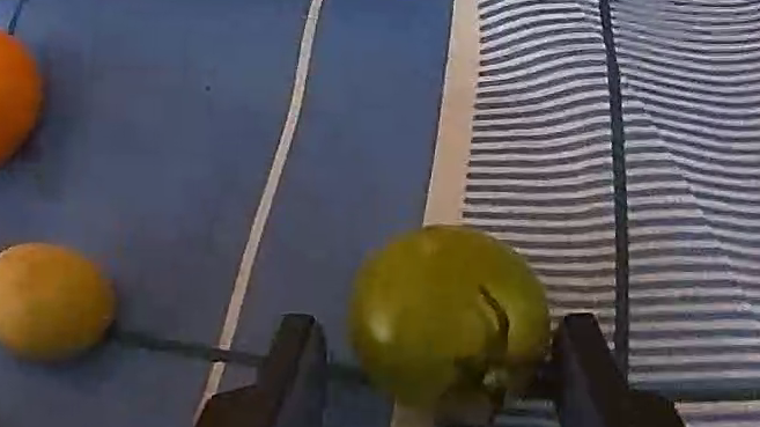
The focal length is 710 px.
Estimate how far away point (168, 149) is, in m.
0.17
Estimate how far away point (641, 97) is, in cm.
15.5
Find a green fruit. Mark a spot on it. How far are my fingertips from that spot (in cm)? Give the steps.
Where the fingertips would meet: pixel (443, 337), depth ≈ 12.9 cm
Green fruit: pixel (448, 331), depth ≈ 10.3 cm
Forward = object depth - fingertip depth = 10.3 - 12.9 = -2.6 cm
Right of the fingertips ≈ 0.1 cm
Down from the fingertips ≈ -0.8 cm
Distance = √(forward² + right² + down²) = √((-2.6)² + 0.1² + (-0.8)²) = 2.7 cm
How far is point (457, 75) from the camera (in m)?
0.17
